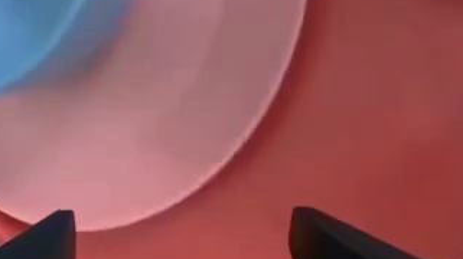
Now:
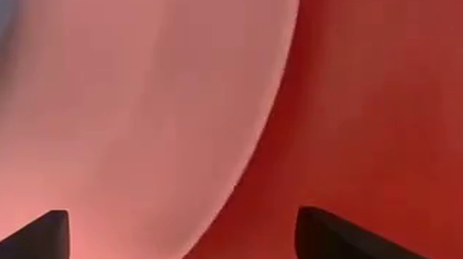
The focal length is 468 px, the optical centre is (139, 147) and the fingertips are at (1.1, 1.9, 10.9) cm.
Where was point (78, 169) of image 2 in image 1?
[140, 127]
